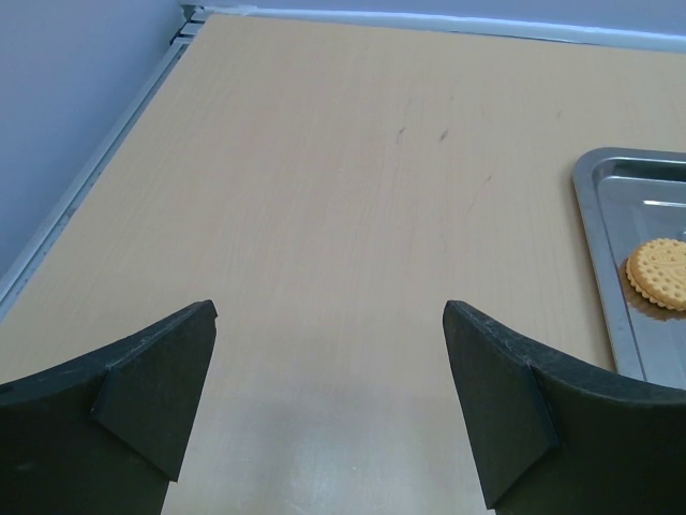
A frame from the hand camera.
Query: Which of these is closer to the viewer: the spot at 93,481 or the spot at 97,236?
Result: the spot at 93,481
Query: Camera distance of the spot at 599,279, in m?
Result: 0.248m
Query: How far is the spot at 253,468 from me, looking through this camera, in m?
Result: 0.201m
